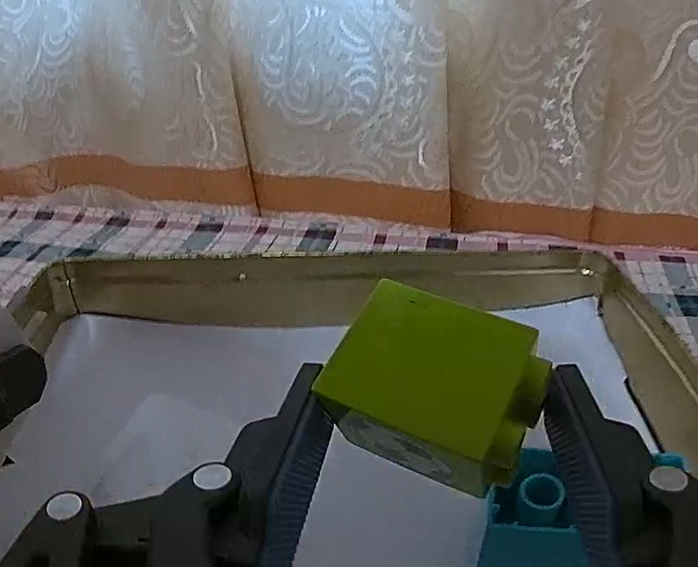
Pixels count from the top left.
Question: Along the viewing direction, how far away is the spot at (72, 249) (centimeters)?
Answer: about 35.7 cm

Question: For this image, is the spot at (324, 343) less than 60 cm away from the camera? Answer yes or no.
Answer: yes

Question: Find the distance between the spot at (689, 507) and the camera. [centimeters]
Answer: about 6.2 cm

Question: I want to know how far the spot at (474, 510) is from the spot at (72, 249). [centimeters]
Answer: about 33.0 cm

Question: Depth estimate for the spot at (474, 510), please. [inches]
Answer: about 6.9 in

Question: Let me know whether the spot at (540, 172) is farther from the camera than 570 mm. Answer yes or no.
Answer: no

